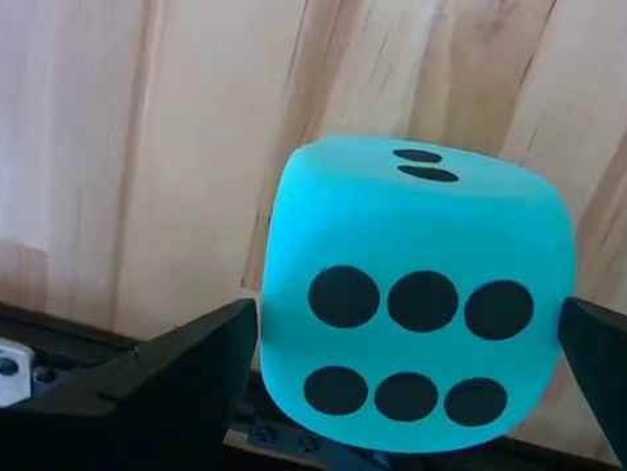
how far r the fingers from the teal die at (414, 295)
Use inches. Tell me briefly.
About 0.5 in from the teal die at (414, 295).
